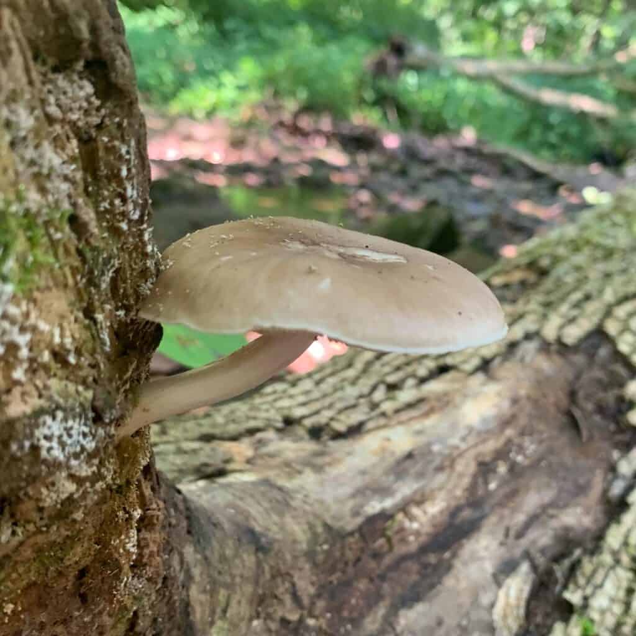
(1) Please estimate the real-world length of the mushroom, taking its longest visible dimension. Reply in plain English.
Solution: Somewhere around 3.0 inches.
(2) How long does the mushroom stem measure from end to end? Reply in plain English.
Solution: Roughly 2.1 inches at its longest.
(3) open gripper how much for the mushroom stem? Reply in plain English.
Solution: That'd be about 0.4 inches.
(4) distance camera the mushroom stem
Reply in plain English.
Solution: 9.4 inches from the camera.
